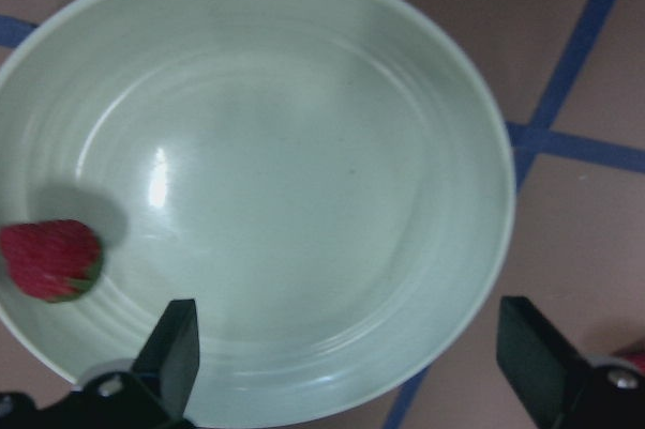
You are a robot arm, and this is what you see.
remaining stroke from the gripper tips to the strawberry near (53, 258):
1.0 in
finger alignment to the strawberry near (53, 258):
left: 4.2 in, up: 0.3 in
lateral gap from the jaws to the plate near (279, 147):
left: 1.0 in
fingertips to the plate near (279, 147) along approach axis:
1.6 in
